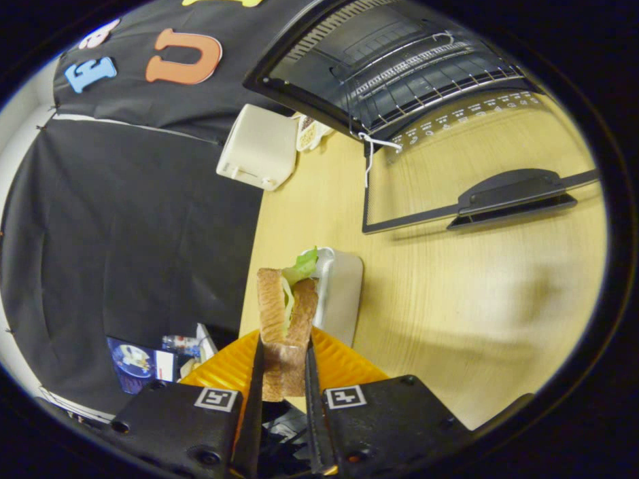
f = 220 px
Along the camera's viewing axis, the orange ridged mat @ column 347, row 365 is 9.1 centimetres out.
The camera sees the spot at column 104, row 291 at a depth of 62.5 centimetres.
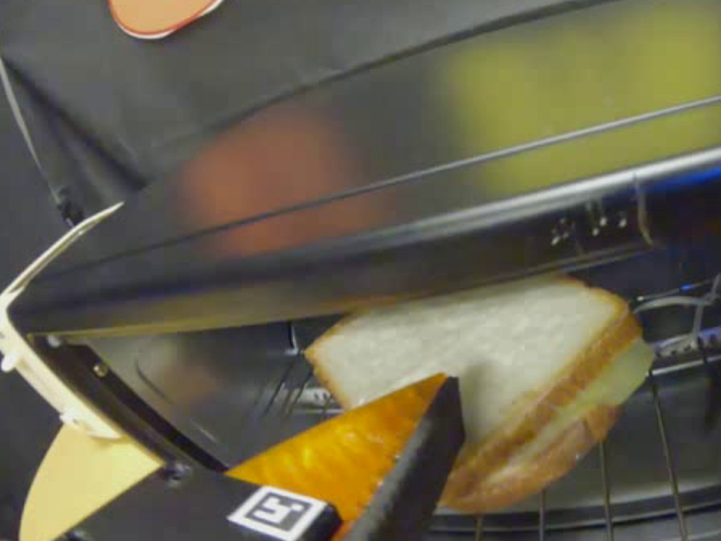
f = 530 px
Along the camera's viewing axis, the spot at column 462, row 34 is 49.1 centimetres out.
The camera sees the spot at column 539, row 433 at a depth of 14.6 centimetres.
